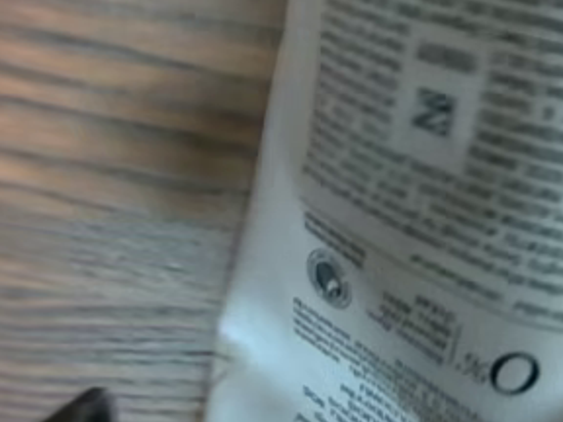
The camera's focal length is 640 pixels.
| the spot at (55, 335) vs the spot at (270, 81) nearer camera | the spot at (270, 81) |
| depth reading for the spot at (147, 186) | 0.117 metres |
| real distance the spot at (147, 186) to the spot at (163, 268) | 0.018 metres |
| estimated depth of the spot at (88, 315) | 0.131 metres |
| the spot at (227, 84) distance from viewpoint | 0.108 metres |
